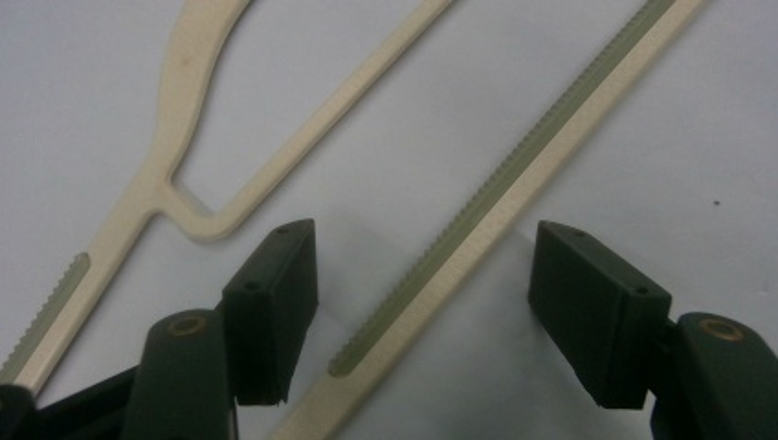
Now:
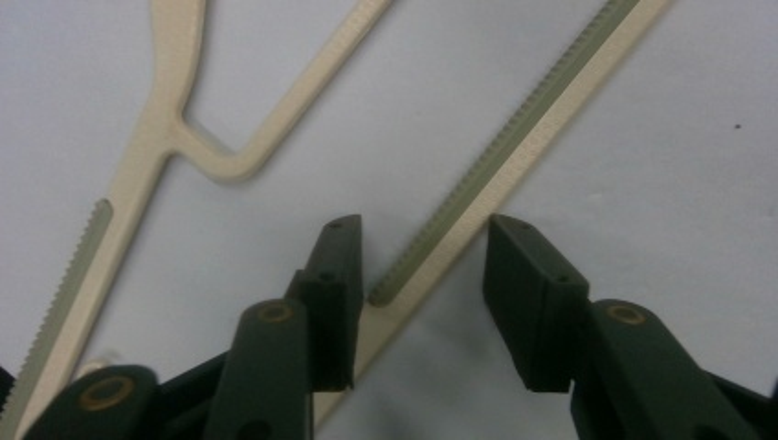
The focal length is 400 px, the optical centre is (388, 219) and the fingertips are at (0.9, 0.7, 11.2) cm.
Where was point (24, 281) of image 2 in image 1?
out of view
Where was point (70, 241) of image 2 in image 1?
[44, 292]
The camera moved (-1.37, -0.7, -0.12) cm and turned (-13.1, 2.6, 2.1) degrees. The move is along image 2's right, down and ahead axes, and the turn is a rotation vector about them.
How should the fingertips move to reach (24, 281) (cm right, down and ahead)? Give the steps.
Match in image 1: out of view, so can't triangulate
Depth by eye ≈ 11.8 cm
Right of the camera = (x − centre x) × depth ÷ focal length = (24 − 388) × 11.8 ÷ 400 = -10.7 cm
Down from the camera = (y − centre y) × depth ÷ focal length = (281 − 219) × 11.8 ÷ 400 = 1.8 cm
From the fingertips = (right, down, depth) − fingertips = (-10.7, 1.8, 11.8) − (0.9, 0.7, 11.2) = (-11.6, 1.1, 0.6) cm
Between the fingers? no
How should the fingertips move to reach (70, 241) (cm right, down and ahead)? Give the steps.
Match in image 1: (44, 292)
Lens distortion: small
Without the rotation = (44, 292) rotated by (13.1, -2.6, -2.1) degrees = (20, 214)
Parallax in x = 20 − 70 = -50 px
Pixels from centre = 20 − 388 = -368 px
Depth = (focal length × move right − pixels from centre × move ahead) ÷ parallax = (400 × (-1.37) − (-368) × (-0.12)) ÷ (-50) = (-548 − 44.16) ÷ (-50) = -592.16 ÷ (-50) = 11.8 cm
Right of the camera = (x − centre x) × depth ÷ focal length = (70 − 388) × 11.8 ÷ 400 = -9.4 cm
Down from the camera = (y − centre y) × depth ÷ focal length = (241 − 219) × 11.8 ÷ 400 = 0.6 cm
From the fingertips = (right, down, depth) − fingertips = (-9.4, 0.6, 11.8) − (0.9, 0.7, 11.2) = (-10.3, -0.1, 0.6) cm
Between the fingers? no
